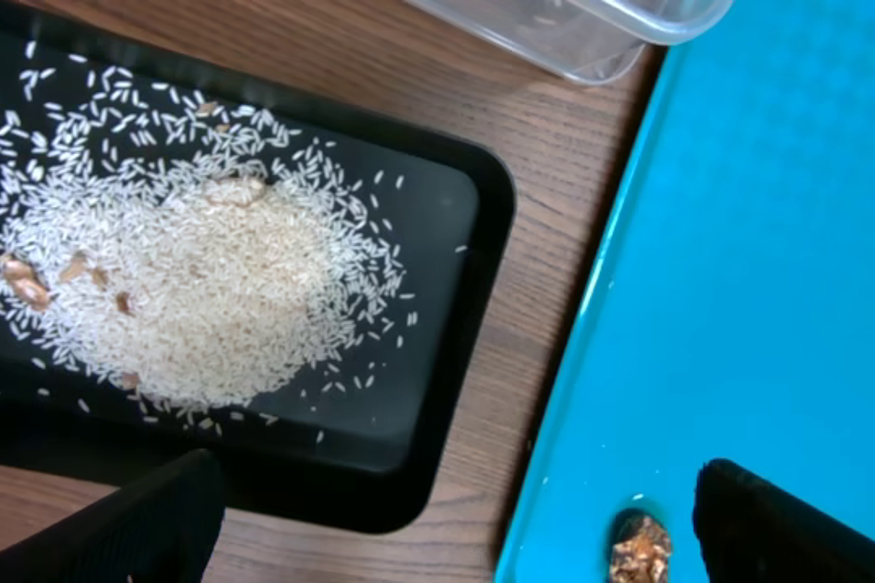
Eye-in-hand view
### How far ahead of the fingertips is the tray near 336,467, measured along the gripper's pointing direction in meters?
0.138

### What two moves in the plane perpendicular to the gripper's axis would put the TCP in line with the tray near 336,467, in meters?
0.066 left / 0.133 down

